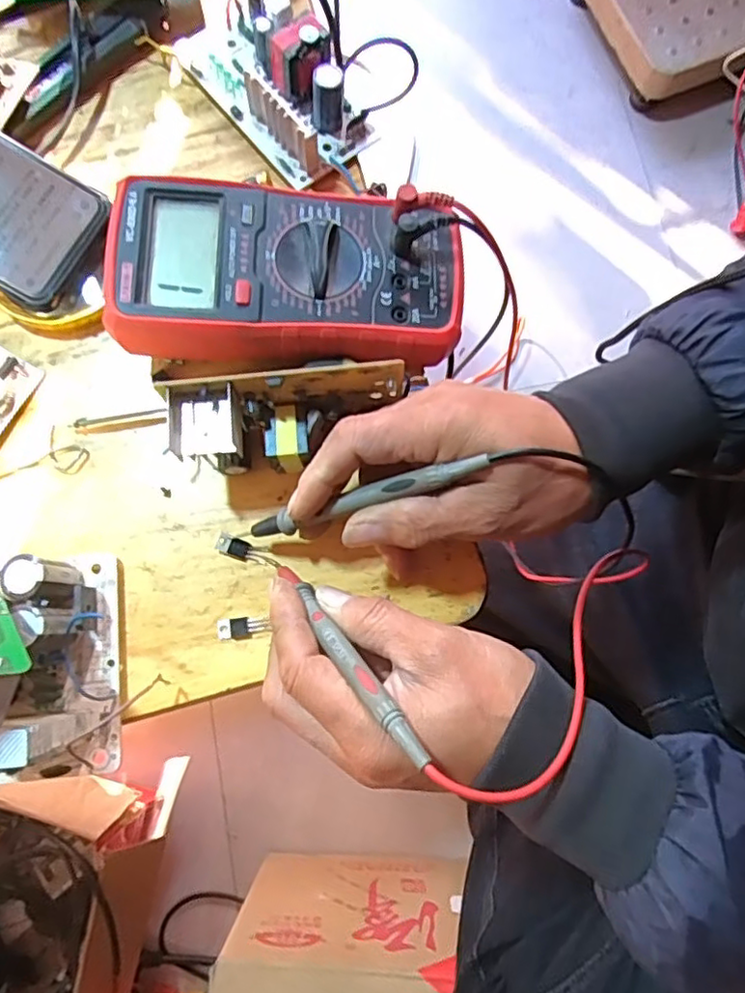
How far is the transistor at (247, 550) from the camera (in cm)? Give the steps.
Edge pixels: (216, 543), (281, 564)
Real size ≈ 3.7 cm
Apparent size = √((281 − 216)² + (564 − 543)²) = 68 px
Focal length ≈ 630 px
Distance from the camera = focal length × real size ÷ apparent size = 630 × 3.7 ÷ 68 = 34.3 cm
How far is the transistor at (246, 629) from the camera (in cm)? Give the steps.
Edge pixels: (216, 631), (270, 626)
Real size ≈ 2.8 cm
Apparent size = √((270 − 216)² + (631 − 626)²) = 54 px
Distance from the camera = focal length × real size ÷ apparent size = 630 × 2.8 ÷ 54 = 32.7 cm
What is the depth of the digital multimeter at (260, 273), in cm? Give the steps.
Edge pixels: (104, 264), (464, 286)
Real size ≈ 18.8 cm
Apparent size = √((464 − 104)² + (286 − 264)²) = 361 px
Distance from the camera = focal length × real size ÷ apparent size = 630 × 18.8 ÷ 361 = 32.8 cm
